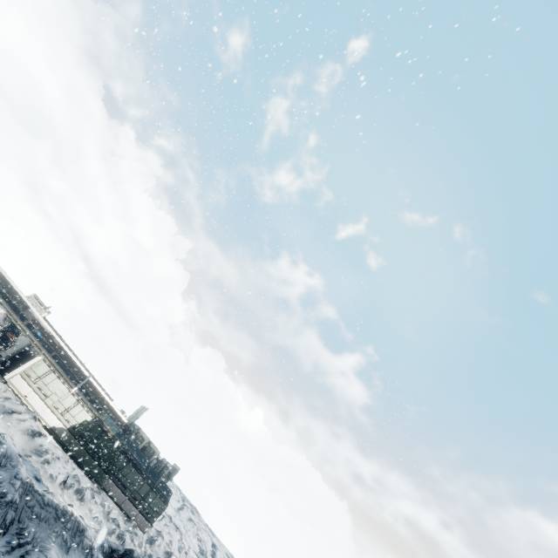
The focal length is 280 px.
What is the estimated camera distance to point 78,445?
24172 mm

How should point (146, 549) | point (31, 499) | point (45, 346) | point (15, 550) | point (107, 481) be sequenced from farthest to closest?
1. point (45, 346)
2. point (107, 481)
3. point (146, 549)
4. point (31, 499)
5. point (15, 550)

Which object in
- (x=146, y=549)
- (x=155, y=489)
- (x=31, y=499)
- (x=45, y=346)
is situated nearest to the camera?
(x=31, y=499)

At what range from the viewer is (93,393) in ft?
90.2

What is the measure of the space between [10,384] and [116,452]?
34.5ft

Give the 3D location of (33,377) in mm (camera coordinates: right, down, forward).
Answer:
(-20755, 8295, 23594)

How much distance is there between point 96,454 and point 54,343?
435 inches

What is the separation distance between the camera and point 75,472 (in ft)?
73.6

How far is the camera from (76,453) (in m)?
24.0

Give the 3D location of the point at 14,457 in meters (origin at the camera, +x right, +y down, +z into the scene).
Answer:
(-11.20, 7.55, 11.81)

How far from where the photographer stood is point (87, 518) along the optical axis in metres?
19.7

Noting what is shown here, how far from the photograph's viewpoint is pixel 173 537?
108 ft

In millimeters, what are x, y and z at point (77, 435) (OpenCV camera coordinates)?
(-17577, 13629, 24297)

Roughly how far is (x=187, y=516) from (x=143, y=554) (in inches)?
1048

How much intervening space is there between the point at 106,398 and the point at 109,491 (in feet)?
26.7

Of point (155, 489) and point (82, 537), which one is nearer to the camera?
point (82, 537)

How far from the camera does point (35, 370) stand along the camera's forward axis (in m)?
23.8

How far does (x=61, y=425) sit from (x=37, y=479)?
305 inches

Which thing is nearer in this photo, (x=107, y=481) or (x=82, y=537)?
(x=82, y=537)

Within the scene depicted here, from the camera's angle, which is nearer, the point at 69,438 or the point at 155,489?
the point at 69,438

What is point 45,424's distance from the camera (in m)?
23.3

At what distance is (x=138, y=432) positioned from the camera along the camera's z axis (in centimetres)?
2855

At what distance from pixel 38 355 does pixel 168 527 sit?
2563cm
